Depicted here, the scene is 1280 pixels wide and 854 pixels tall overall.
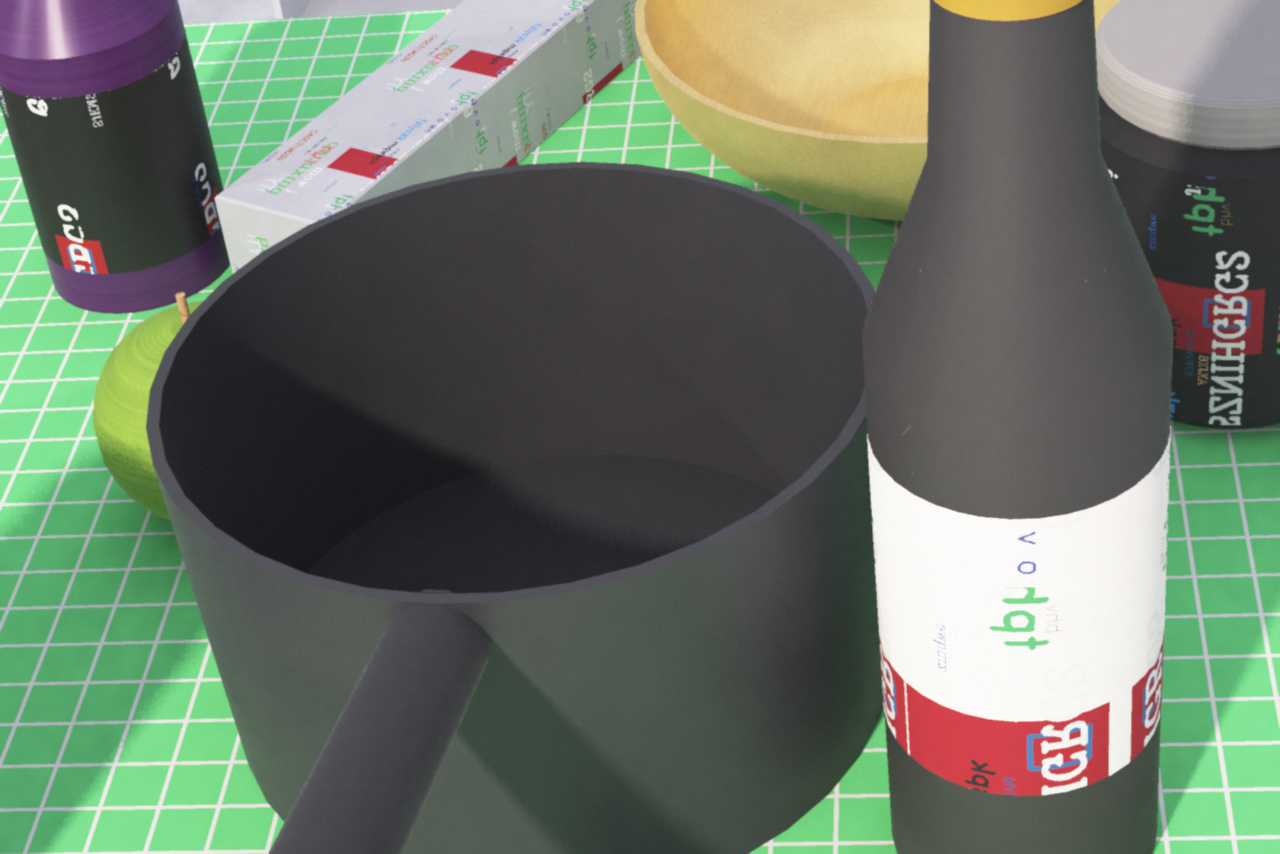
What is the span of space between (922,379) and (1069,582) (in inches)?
2.09

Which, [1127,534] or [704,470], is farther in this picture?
[704,470]

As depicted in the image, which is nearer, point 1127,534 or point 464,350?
point 1127,534

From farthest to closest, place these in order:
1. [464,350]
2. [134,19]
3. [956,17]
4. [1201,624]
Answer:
[134,19] → [464,350] → [1201,624] → [956,17]

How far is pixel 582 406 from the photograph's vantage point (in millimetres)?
678

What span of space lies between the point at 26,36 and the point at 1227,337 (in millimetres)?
352

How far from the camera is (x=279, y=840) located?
0.44m

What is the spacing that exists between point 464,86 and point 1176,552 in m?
0.29

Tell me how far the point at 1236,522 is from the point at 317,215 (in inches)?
11.20

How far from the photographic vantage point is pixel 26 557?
684 millimetres

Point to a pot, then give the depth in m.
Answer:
(527,460), 0.688 m

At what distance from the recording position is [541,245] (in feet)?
2.13

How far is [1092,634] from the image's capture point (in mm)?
496

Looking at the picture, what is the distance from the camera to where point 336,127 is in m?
0.79

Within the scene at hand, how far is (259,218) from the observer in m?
0.76

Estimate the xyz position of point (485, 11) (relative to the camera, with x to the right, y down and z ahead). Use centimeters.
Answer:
(-5.2, -14.0, 83.8)

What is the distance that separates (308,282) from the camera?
0.63 m

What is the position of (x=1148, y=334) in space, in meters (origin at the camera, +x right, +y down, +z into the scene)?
(0.096, -0.017, 0.468)
